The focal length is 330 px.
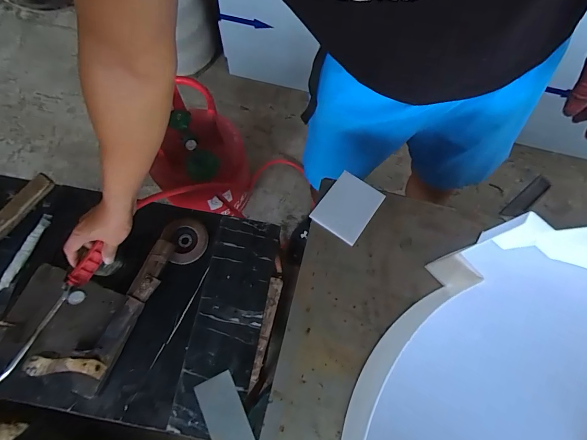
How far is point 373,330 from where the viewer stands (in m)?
0.468

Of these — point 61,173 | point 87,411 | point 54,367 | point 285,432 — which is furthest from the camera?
point 61,173

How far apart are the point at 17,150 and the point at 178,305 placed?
1.316m

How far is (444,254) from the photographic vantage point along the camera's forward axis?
1.635 ft

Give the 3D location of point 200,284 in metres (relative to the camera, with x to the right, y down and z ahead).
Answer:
(-0.186, 0.130, 0.654)

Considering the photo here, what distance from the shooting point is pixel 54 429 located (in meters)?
1.012

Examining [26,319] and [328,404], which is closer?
[328,404]

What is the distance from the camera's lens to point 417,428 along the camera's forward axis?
0.682m

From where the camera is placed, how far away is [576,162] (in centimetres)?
141.0

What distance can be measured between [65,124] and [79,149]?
15.2 cm

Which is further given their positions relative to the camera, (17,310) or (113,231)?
(17,310)

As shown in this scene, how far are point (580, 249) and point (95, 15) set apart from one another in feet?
2.095

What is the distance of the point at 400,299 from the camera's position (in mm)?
482

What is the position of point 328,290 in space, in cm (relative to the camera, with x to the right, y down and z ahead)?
(5.1, 10.4, 48.4)

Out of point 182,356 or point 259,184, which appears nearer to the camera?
point 182,356

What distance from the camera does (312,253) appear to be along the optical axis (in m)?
0.499

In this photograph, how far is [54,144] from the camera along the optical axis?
1.412 meters

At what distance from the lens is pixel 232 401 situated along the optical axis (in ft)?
1.424

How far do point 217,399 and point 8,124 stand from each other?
5.503 feet

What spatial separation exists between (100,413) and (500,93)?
0.854 m

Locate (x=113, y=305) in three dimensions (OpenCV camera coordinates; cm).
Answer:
(-33.8, 16.0, 61.3)

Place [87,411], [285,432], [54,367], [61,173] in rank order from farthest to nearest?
[61,173] > [87,411] > [54,367] > [285,432]

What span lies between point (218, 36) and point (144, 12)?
4.610 ft
